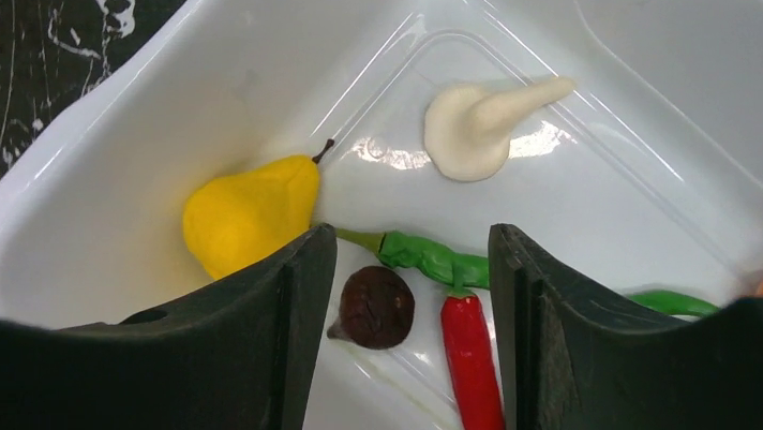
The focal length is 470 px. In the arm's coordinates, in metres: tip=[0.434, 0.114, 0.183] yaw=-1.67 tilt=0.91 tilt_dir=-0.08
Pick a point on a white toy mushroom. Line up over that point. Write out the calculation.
White toy mushroom: at (472, 118)
Going straight down, the gripper lands at: (426, 212)
Offset right in the picture ≈ 0.028 m
Offset up in the picture ≈ 0.058 m
Picture right, in the arm's axes = (cos(yaw), sin(yaw)) = (cos(-1.67), sin(-1.67)) = (-0.099, -0.995)
Picture up, in the arm's axes = (-sin(yaw), cos(yaw)) = (0.995, -0.099)
Move = offset right × picture right + offset up × picture up = 0.028 × (-0.099, -0.995) + 0.058 × (0.995, -0.099) = (0.055, -0.034) m
New position = tip + move = (0.434, 0.114) + (0.055, -0.034) = (0.489, 0.080) m
Length of the move = √(0.055² + (-0.034)²) = 0.065 m
Lined up to begin with (within 0.02 m)? 0.065 ≥ 0.02, so no
